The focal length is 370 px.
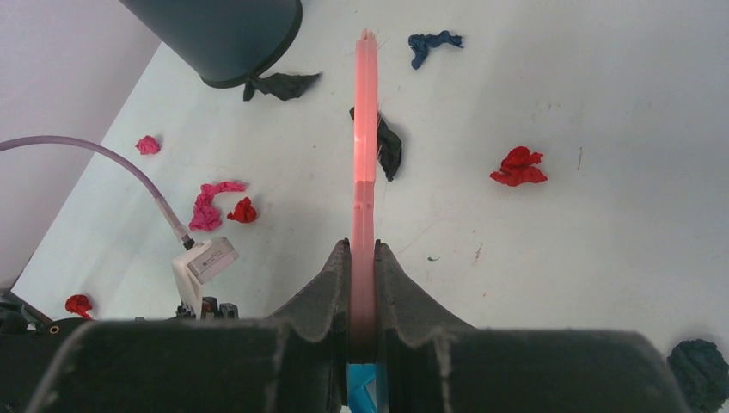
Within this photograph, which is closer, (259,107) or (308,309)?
(308,309)

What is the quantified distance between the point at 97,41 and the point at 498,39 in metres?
0.812

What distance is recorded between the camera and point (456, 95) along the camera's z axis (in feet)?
1.499

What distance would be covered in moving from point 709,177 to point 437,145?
25.2 centimetres

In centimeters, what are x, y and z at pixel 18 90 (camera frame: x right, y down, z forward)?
(-65.2, -21.6, 68.6)

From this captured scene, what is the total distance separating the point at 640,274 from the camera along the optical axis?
0.313m

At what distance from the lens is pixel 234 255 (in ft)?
1.129

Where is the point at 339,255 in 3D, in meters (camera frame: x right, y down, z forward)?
(-0.009, 0.016, 0.126)

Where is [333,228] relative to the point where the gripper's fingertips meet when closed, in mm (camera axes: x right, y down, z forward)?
(-39, 9, 302)

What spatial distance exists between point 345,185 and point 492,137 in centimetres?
18.4

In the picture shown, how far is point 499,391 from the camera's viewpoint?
0.100ft

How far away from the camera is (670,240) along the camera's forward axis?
0.314 metres

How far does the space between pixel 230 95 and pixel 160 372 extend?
678 millimetres

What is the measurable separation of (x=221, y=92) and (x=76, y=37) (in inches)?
14.68

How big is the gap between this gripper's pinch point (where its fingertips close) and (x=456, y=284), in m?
0.245

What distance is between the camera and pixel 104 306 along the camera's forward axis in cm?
55.8

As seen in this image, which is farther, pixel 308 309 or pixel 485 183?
pixel 485 183

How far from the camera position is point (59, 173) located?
2.509ft

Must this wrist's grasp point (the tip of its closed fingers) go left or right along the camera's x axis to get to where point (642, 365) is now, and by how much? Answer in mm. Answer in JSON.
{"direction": "right", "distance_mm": 26}

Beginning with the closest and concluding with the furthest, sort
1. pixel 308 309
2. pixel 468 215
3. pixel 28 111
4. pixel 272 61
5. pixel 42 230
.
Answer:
pixel 308 309 < pixel 468 215 < pixel 272 61 < pixel 28 111 < pixel 42 230

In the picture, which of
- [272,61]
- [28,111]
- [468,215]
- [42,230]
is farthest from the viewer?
[42,230]

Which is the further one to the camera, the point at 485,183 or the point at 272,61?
the point at 272,61

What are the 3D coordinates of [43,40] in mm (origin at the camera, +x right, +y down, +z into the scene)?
(-620, -319, 702)

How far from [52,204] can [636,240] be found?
997 mm

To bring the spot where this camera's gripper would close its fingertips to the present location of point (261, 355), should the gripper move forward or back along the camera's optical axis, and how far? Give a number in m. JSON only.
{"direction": "back", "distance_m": 0.114}

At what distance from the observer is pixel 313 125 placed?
0.533 m

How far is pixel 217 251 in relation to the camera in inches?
13.17
